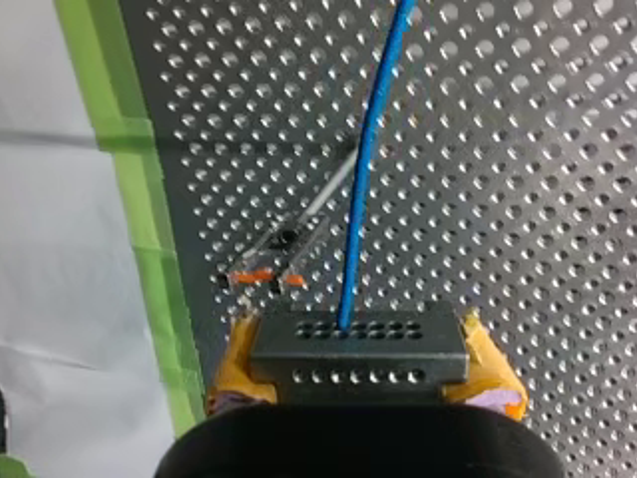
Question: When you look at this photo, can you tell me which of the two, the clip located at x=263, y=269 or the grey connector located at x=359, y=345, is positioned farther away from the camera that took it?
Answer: the clip

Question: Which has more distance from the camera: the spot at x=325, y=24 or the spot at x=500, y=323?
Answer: the spot at x=500, y=323

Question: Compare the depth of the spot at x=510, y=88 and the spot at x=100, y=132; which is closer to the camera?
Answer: the spot at x=510, y=88

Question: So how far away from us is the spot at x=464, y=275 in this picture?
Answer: 41.0 cm

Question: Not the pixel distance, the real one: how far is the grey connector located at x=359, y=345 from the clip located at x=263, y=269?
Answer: 16.1 cm

